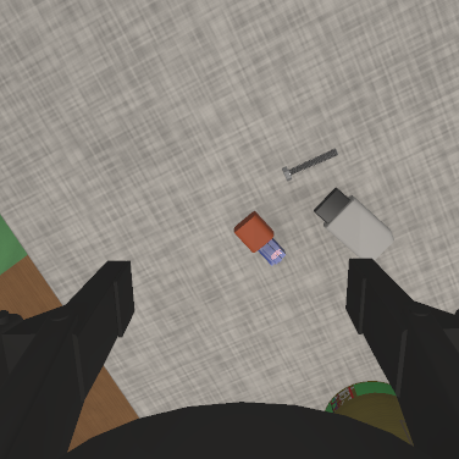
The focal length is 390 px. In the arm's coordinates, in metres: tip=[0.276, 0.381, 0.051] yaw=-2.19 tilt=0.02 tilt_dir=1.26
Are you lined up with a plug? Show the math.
Plug: pixel (259, 238)
Where the gripper would land: (243, 201)
Error right in the picture ≈ 0.010 m
Error up in the picture ≈ -0.020 m
Picture right, in the arm's axes = (cos(yaw), sin(yaw)) = (cos(-2.19), sin(-2.19)) = (-0.580, -0.814)
Picture up, in the arm's axes = (-sin(yaw), cos(yaw)) = (0.814, -0.580)
Move = error right × picture right + error up × picture up = 0.010 × (-0.580, -0.814) + (-0.020) × (0.814, -0.580) = (-0.022, 0.003) m
Target = tip + move = (0.276, 0.381) + (-0.022, 0.003) = (0.254, 0.384) m
Distance to move = √((-0.022)² + 0.003²) = 0.022 m
Lined up (within 0.02 m)? 0.022 ≥ 0.02, so no
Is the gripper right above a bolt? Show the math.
Bolt: pixel (309, 164)
Where the gripper would land: (243, 201)
Error right in the picture ≈ 0.040 m
Error up in the picture ≈ 0.025 m
Picture right, in the arm's axes = (cos(yaw), sin(yaw)) = (cos(-2.19), sin(-2.19)) = (-0.580, -0.814)
Picture up, in the arm's axes = (-sin(yaw), cos(yaw)) = (0.814, -0.580)
Move = error right × picture right + error up × picture up = 0.040 × (-0.580, -0.814) + 0.025 × (0.814, -0.580) = (-0.003, -0.047) m
Target = tip + move = (0.276, 0.381) + (-0.003, -0.047) = (0.273, 0.334) m
Distance to move = √((-0.003)² + (-0.047)²) = 0.047 m
Lined up (within 0.02 m)? 0.047 ≥ 0.02, so no
